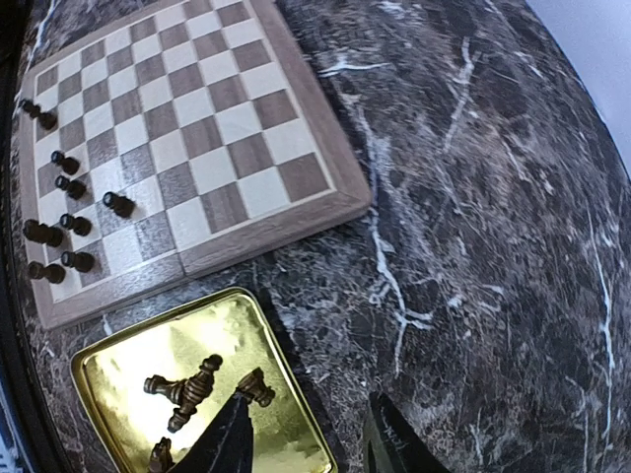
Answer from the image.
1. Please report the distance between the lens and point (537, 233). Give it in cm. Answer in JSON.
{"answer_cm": 27.3}
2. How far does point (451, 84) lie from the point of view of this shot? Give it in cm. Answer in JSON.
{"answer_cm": 29.8}
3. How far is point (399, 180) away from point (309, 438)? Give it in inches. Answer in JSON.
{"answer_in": 8.7}
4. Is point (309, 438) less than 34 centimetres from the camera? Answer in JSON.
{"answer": true}
